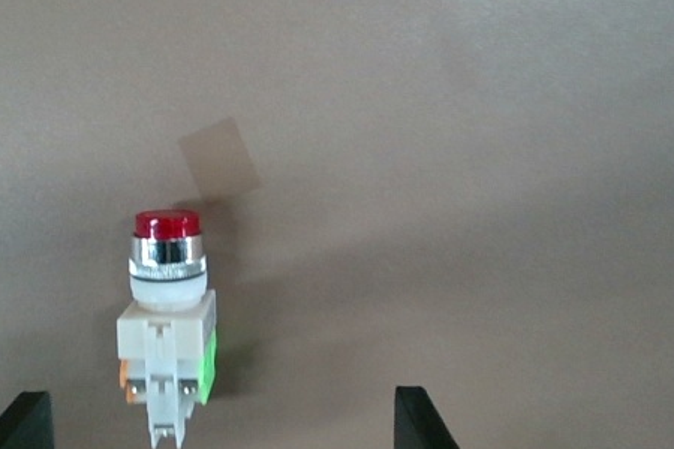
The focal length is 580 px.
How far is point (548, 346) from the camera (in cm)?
23.1
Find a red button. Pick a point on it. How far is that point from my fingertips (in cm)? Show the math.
Where the fingertips would meet: at (227, 402), depth ≈ 16.4 cm
Red button: at (161, 222), depth ≈ 20.3 cm
Ahead = object depth − fingertip depth = 20.3 − 16.4 = 3.9 cm
Right of the fingertips ≈ -2.6 cm
Down from the fingertips ≈ -4.9 cm
Distance = √(ahead² + right² + down²) = √(3.9² + (-2.6)² + (-4.9)²) = 6.8 cm
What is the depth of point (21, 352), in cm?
23.9
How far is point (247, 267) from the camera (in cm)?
23.1
